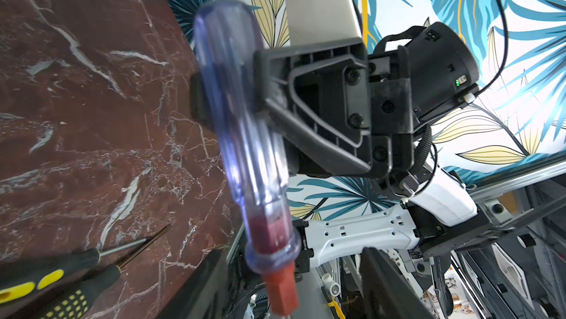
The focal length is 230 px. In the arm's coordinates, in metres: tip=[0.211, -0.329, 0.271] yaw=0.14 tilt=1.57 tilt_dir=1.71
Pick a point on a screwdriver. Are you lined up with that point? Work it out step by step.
Screwdriver: pixel (229, 42)
Going straight down, the gripper lands: below the image
Offset right in the image ≈ -0.078 m
Offset up in the image ≈ 0.006 m
Image right, in the arm's axes = (cos(yaw), sin(yaw)) = (cos(0.14), sin(0.14)) = (0.990, 0.140)
Image up, in the arm's axes = (-sin(yaw), cos(yaw)) = (-0.140, 0.990)
Move = offset right × image right + offset up × image up = -0.078 × (0.990, 0.140) + 0.006 × (-0.140, 0.990) = (-0.078, -0.005) m
Target = tip + move = (0.211, -0.329) + (-0.078, -0.005) = (0.133, -0.334) m
Length of the move = √((-0.078)² + (-0.005)²) = 0.078 m
Lined up (within 0.02 m)? 0.078 ≥ 0.02, so no
